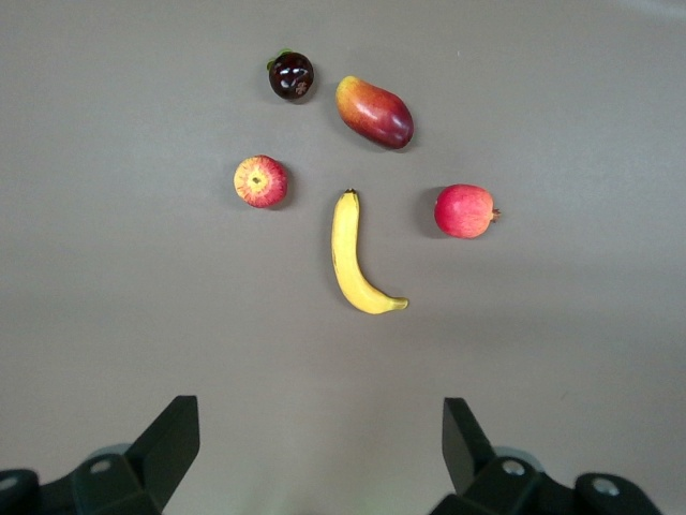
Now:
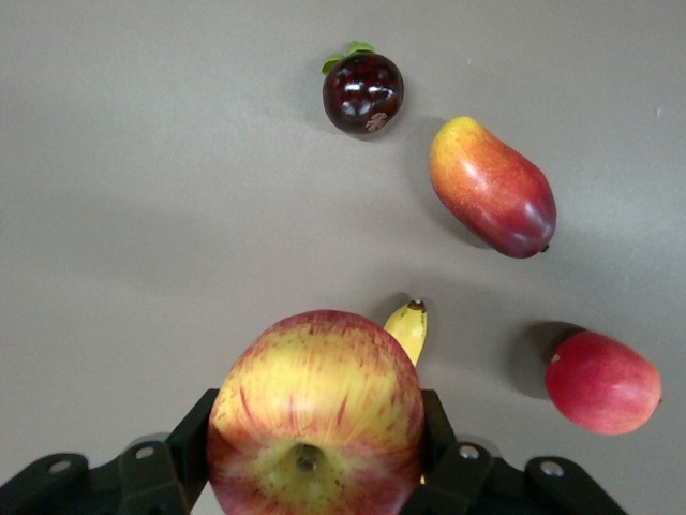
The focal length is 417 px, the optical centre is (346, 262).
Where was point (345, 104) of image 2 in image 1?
[282, 82]
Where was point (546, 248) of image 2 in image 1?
[411, 138]
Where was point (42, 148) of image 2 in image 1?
[110, 149]
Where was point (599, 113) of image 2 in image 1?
[425, 61]
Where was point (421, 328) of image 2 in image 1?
[355, 203]
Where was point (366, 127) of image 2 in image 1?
[296, 92]
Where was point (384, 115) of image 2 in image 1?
[304, 83]
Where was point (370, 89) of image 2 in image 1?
[293, 71]
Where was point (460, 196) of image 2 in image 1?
[355, 118]
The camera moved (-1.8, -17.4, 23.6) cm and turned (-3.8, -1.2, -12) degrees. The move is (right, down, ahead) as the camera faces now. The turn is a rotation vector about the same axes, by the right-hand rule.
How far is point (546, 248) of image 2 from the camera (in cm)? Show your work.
Match in image 1: (411, 138)
Lens distortion: small
With the camera's turn undone = (411, 138) rotated by (3.8, 1.2, 12) degrees = (449, 125)
Parallax in y = 125 - 248 = -123 px
Pixels from centre = 125 - 262 = -137 px
Depth = (focal length * move down - pixels from centre * move ahead) / parallax = (417 * (-17.4) - (-137) * 23.6) / (-123) = (-7255.8 - (-3233.2)) / (-123) = -4022.6 / (-123) = 32.7 cm
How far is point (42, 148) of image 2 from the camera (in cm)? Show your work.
Match in image 1: (110, 149)
Lens distortion: small
With the camera's turn undone = (110, 149) rotated by (3.8, 1.2, 12) degrees = (148, 74)
Parallax in x = 148 - 42 = 106 px
Pixels from centre = 148 - 346 = -198 px
Depth = (focal length * move right - pixels from centre * move ahead) / parallax = (417 * (-1.8) - (-198) * 23.6) / 106 = (-750.6 - (-4672.8)) / 106 = 3922.2 / 106 = 37.0 cm
